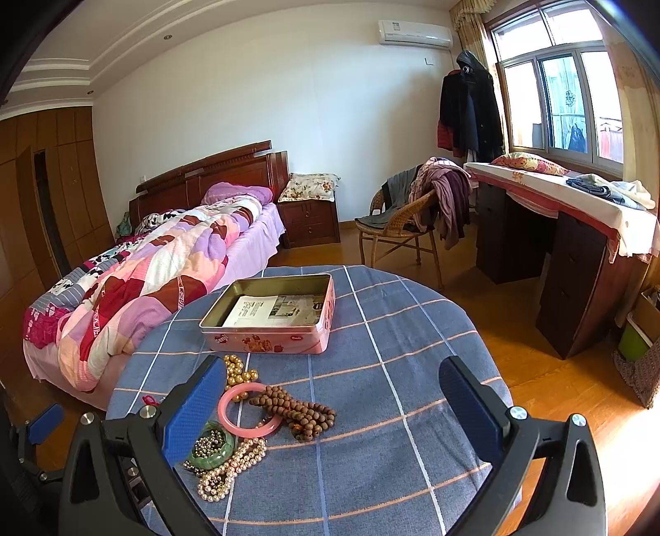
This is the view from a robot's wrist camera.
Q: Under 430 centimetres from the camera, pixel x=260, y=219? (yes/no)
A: yes
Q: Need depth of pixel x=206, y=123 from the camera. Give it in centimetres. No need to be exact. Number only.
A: 203
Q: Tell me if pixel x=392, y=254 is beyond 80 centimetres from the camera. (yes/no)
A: yes
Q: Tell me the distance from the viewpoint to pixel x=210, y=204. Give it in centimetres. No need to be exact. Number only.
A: 196
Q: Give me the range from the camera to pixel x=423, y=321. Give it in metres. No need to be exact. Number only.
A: 0.35
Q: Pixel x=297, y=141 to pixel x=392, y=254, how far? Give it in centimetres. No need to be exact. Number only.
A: 145
